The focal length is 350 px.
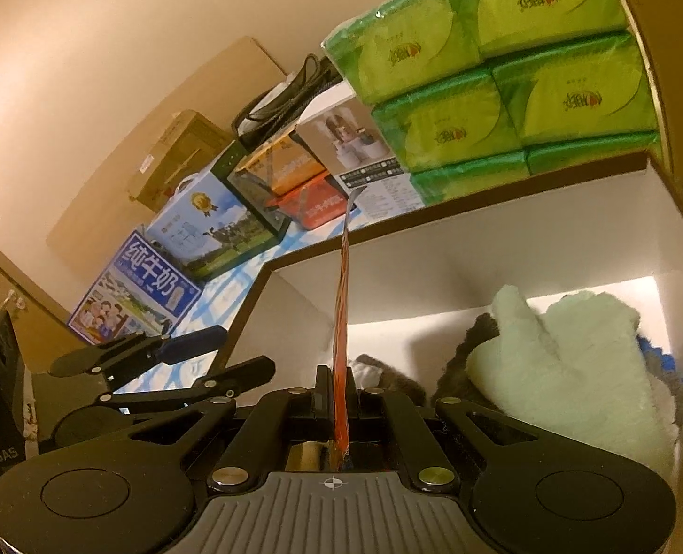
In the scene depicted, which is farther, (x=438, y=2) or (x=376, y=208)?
(x=376, y=208)

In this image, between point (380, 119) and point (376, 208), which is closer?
point (380, 119)

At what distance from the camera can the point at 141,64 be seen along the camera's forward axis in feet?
3.90

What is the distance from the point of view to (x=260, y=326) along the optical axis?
1.066 ft

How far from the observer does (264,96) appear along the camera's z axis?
127.1cm

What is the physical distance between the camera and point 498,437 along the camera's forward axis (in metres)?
0.07

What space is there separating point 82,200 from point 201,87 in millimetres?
725

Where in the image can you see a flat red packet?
(341,322)

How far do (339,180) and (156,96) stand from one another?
1.33 metres

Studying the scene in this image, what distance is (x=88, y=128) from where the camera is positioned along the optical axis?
1.16 metres

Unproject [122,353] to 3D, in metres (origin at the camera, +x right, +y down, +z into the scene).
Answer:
(-0.155, 0.054, 0.211)

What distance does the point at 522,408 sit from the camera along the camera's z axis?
16.2 centimetres

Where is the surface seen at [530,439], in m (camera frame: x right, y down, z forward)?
(0.043, 0.036, 0.065)

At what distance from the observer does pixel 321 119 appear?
39.7cm

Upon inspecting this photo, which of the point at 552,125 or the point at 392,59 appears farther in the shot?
the point at 392,59

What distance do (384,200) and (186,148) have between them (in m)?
1.05

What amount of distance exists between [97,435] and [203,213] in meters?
0.59

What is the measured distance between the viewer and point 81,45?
1012 millimetres
